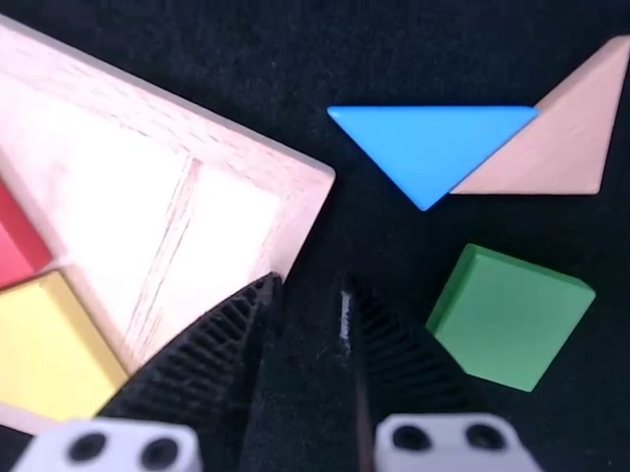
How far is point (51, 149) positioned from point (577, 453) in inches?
7.41

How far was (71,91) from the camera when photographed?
108 millimetres

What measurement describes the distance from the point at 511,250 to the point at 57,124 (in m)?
0.124

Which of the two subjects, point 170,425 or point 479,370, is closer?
point 170,425

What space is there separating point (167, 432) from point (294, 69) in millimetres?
82

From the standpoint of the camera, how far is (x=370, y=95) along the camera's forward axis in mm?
110

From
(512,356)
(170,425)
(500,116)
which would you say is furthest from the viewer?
(512,356)

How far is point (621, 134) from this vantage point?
111mm

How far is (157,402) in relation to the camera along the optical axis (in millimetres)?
84

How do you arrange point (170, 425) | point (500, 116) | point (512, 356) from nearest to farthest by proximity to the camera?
1. point (170, 425)
2. point (500, 116)
3. point (512, 356)

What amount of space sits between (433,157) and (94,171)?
0.088 m

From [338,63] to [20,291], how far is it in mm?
107

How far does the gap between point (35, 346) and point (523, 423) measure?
15.4 cm

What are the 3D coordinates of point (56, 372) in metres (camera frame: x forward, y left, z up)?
(0.138, 0.077, -0.044)

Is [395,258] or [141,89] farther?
[395,258]

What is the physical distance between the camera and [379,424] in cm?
7.8

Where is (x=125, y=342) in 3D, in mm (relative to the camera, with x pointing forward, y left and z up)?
(141, 58, -36)

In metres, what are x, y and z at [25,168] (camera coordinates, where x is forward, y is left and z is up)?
(0.120, 0.076, 0.016)

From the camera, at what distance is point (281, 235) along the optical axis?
124 mm

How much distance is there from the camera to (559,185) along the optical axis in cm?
10.8

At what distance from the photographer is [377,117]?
105mm

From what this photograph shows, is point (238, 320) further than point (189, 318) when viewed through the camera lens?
No

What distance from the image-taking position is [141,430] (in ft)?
0.247
